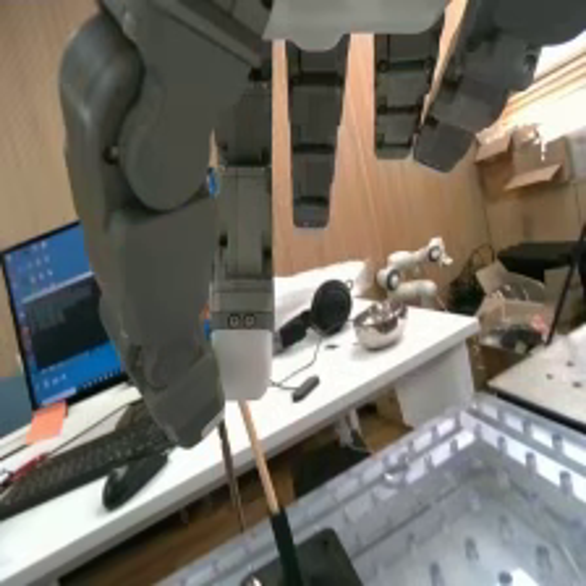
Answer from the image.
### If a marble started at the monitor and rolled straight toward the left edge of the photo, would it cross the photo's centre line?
no

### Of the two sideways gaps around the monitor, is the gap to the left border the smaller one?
yes

